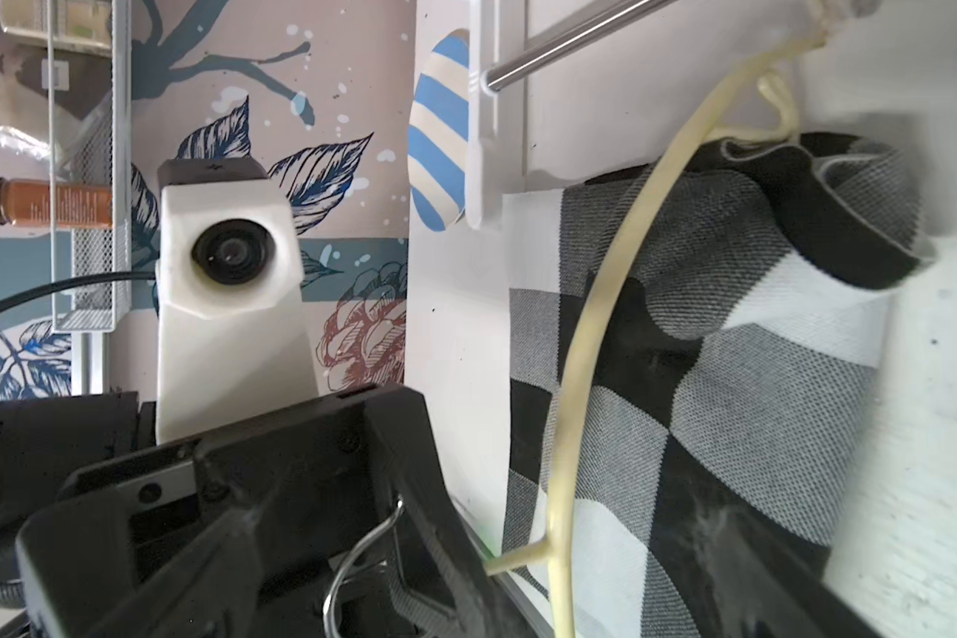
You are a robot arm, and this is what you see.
Compute the lateral displacement of the checkered scarf from the center of the fingertips. I need it in m.
0.121 m right
How far is the checkered scarf in front of your fingers, counting only the direction they point (m)?
Approx. 0.130 m
